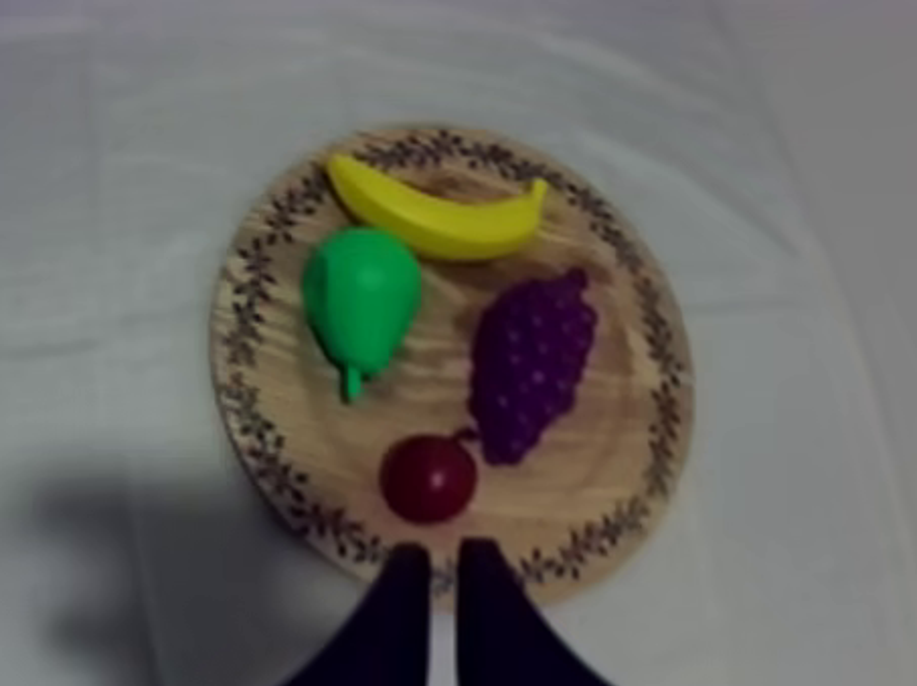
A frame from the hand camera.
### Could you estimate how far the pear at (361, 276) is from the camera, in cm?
Roughly 40.2 cm

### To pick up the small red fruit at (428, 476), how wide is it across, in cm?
Roughly 4.9 cm

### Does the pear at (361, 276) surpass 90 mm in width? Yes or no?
No

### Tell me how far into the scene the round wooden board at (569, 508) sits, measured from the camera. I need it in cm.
Roughly 45.5 cm

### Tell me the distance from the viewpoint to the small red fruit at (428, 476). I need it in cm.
Roughly 39.5 cm

